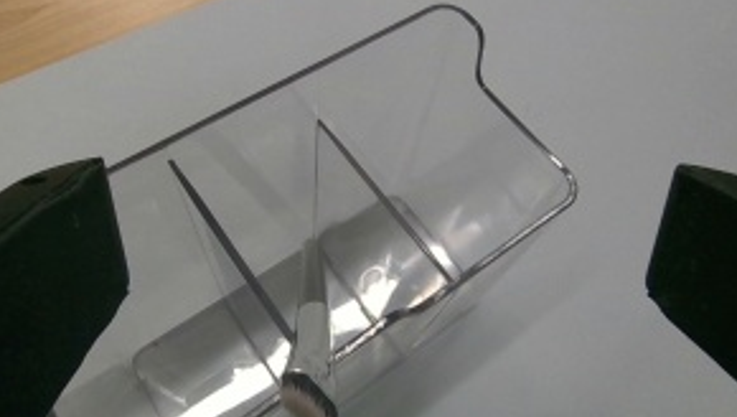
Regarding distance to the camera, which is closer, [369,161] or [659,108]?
[369,161]

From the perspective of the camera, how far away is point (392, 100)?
0.553 feet

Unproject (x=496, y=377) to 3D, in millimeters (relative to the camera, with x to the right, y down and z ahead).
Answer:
(48, 63, 204)

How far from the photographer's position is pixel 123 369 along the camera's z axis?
0.629ft

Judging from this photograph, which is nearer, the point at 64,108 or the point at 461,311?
the point at 461,311

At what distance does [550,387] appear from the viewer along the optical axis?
205mm

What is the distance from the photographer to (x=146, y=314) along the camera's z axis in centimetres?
20.1

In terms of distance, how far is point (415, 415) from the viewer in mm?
195

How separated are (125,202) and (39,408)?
0.218 feet

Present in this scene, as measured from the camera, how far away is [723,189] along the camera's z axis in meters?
0.079

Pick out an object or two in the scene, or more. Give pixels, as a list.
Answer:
- small brush (313, 359)

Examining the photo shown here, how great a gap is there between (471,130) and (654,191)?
129 mm

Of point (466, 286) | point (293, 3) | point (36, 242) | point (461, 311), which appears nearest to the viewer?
point (36, 242)

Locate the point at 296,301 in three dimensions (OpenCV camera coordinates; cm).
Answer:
(-2.8, 3.5, 20.7)

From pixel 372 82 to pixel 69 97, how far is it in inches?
6.43

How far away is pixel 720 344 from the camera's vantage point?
0.265 feet

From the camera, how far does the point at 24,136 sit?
234 mm

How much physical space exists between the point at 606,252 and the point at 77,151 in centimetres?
22.9
